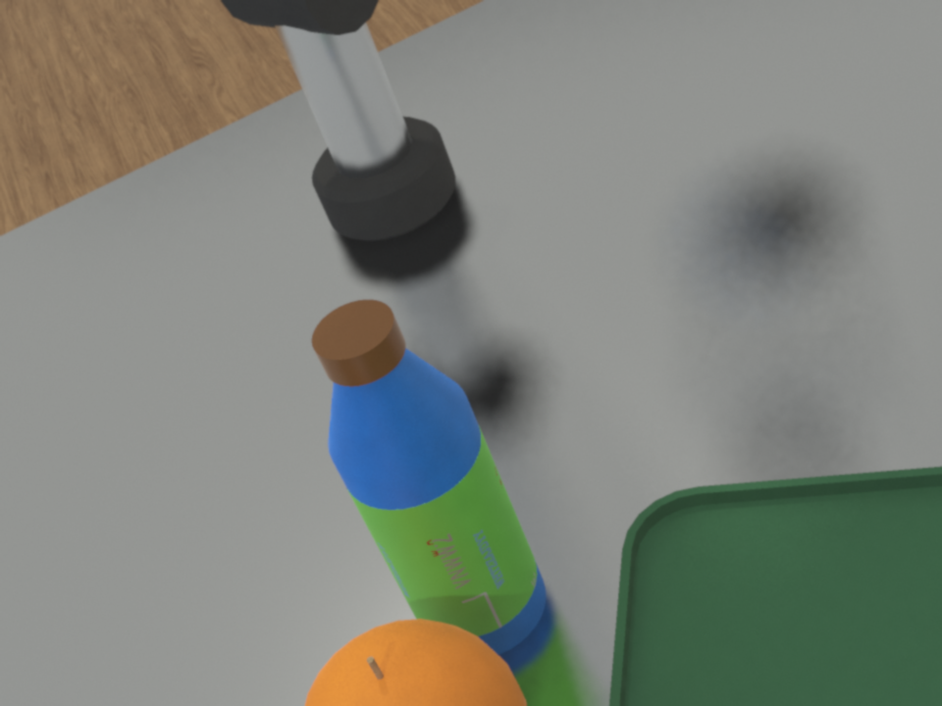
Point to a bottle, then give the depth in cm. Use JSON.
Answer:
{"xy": [426, 480], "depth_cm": 49.8}

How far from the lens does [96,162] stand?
9.240ft

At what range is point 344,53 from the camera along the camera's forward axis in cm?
73.4

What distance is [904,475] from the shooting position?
0.558 meters

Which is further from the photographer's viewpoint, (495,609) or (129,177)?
(129,177)

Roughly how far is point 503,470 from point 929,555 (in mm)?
191

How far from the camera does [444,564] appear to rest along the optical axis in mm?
526

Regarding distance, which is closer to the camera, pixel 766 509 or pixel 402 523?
pixel 402 523

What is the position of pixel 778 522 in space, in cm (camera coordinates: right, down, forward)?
(12.4, 6.8, 56.8)

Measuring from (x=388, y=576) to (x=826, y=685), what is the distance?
0.644 ft

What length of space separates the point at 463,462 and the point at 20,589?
28.3 cm

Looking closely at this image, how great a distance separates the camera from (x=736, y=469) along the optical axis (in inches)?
23.58

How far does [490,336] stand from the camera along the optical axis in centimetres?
70.9

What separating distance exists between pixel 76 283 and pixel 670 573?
453mm

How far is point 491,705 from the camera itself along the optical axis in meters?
0.477

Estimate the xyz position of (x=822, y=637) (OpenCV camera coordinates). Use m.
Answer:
(0.131, 0.106, 0.524)

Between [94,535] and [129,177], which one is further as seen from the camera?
[129,177]

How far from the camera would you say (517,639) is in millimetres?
565
